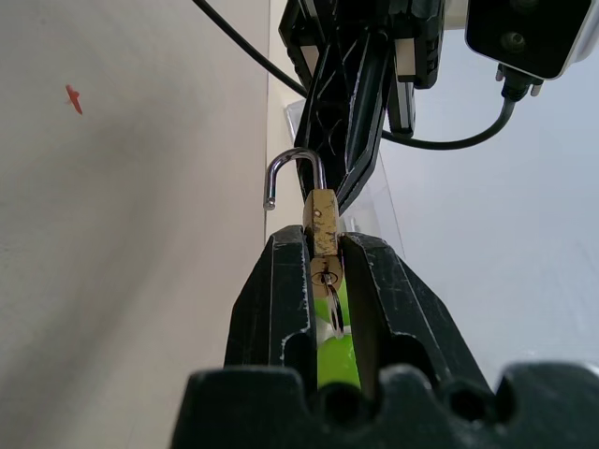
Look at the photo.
The brass padlock near (323, 229) sits 101 mm from the camera.
The estimated distance from the surface at (141, 31) to the brass padlock near (323, 229) is 234 mm.
Looking through the camera, the surface at (439, 318) is about 66 mm away.
The camera is separated from the surface at (375, 123) by 129 mm.
Of the surface at (565, 216) and the surface at (141, 31), the camera is farther from the surface at (565, 216).
